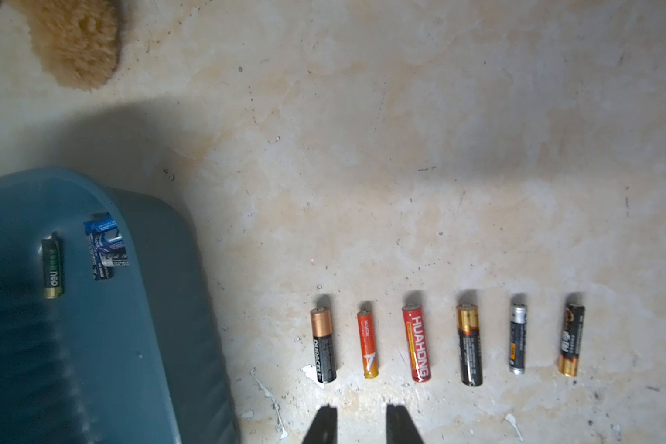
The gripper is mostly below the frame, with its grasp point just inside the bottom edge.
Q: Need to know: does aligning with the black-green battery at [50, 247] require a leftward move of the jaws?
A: Yes
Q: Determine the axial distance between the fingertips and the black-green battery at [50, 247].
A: 0.142 meters
